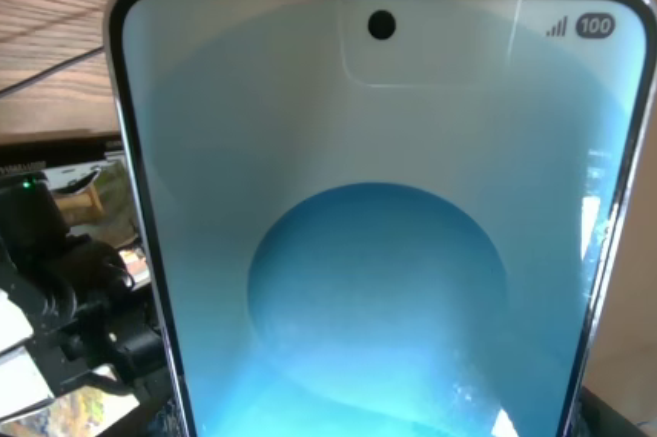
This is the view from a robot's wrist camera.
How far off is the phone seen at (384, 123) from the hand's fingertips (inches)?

2.2

